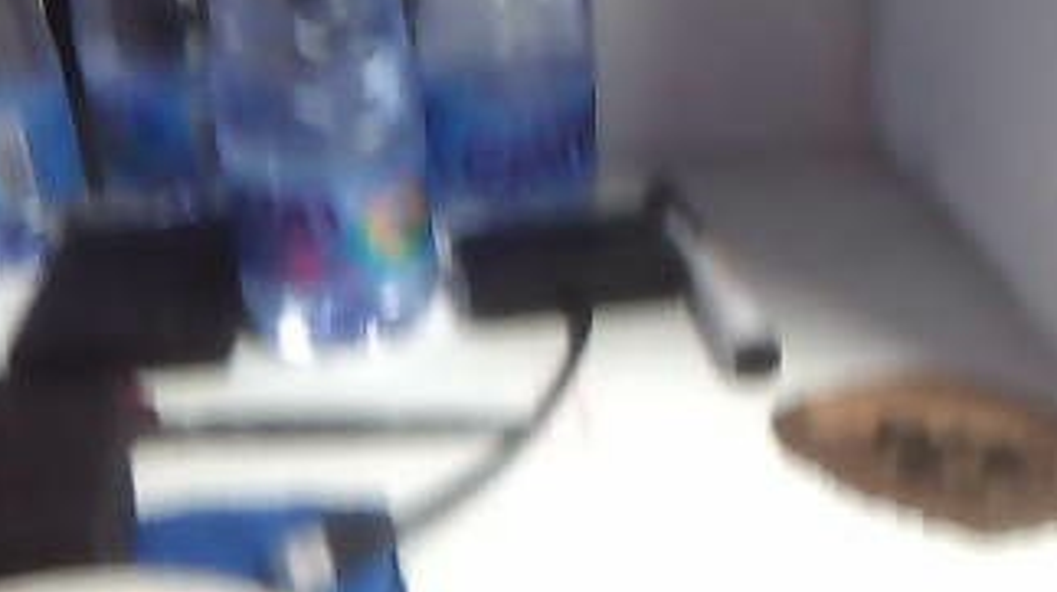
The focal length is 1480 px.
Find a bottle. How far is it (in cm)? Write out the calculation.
Pixel: (319, 135)
Opposite edges: (213, 81), (410, 52)
Size in the image = √((410 − 213)² + (81 − 52)²) = 199 px
Physical size ≈ 6.5 cm
Depth = focal length × physical size / size in the image = 1480 × 6.5 / 199 = 48.3 cm
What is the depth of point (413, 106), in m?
0.510
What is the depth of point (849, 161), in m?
0.647
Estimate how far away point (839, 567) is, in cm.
40.2
